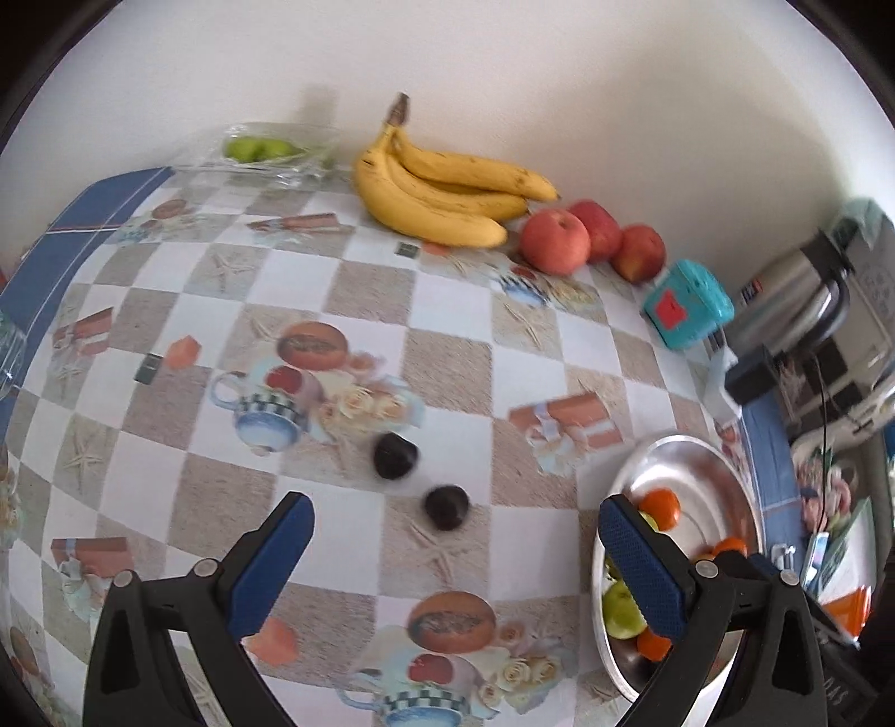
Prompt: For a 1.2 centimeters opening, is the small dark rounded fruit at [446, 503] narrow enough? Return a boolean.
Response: false

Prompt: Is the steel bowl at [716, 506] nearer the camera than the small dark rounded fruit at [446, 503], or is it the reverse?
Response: the small dark rounded fruit

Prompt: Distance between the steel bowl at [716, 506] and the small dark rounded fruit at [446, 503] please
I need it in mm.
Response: about 276 millimeters

